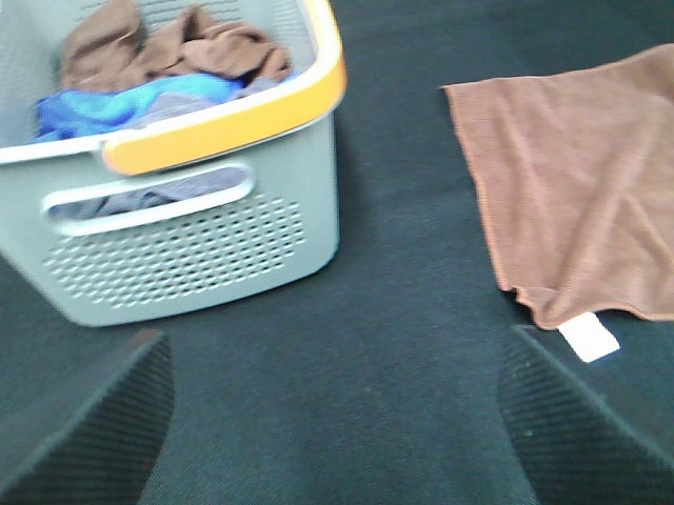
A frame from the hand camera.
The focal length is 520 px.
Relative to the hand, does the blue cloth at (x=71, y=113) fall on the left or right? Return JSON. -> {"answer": "left"}
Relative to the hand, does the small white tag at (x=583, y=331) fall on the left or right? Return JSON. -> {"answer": "right"}
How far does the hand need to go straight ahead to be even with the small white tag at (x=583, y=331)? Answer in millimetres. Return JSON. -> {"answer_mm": 233}
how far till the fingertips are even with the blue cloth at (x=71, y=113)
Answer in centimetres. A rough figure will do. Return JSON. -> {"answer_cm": 38}
